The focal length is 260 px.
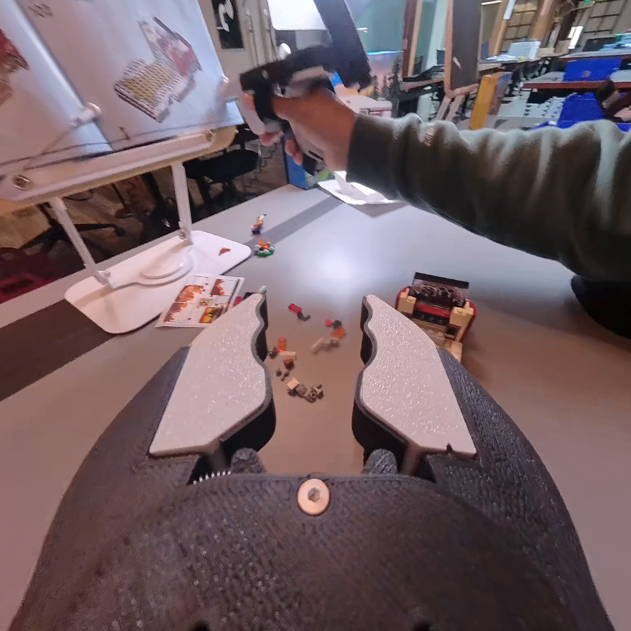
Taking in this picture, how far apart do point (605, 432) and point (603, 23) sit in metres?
7.45

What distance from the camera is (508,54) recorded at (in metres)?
4.81

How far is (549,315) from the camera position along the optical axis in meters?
0.29

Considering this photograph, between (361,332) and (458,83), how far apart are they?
109.3 cm

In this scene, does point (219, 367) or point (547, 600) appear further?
point (219, 367)

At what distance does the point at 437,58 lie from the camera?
4188mm

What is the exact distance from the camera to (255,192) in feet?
8.10

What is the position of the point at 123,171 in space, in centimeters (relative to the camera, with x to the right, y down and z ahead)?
(-19.4, -14.6, 26.7)

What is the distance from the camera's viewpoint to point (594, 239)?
0.23 metres

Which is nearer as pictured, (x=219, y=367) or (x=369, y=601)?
(x=369, y=601)

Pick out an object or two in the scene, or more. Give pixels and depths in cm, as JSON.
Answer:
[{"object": "booklet", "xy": [136, 68], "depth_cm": 26.1}, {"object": "green sleeve", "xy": [495, 184], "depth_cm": 25.3}, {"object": "grey table", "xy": [375, 252], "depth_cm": 40.7}, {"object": "white stand", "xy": [153, 273], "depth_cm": 37.6}, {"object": "partly built lego truck", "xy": [438, 309], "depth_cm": 25.1}, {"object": "sticker sheet", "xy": [201, 304], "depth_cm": 33.9}]

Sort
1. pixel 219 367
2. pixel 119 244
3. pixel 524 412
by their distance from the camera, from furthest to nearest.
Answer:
pixel 119 244, pixel 524 412, pixel 219 367

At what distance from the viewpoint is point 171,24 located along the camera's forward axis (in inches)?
11.39

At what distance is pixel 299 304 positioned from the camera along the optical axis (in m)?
0.33

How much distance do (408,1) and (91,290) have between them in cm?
581.2

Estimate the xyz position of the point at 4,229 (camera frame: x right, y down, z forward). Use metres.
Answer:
(-2.856, -0.785, 2.428)

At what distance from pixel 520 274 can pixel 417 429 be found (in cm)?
38.1

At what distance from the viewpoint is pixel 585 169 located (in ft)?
0.75
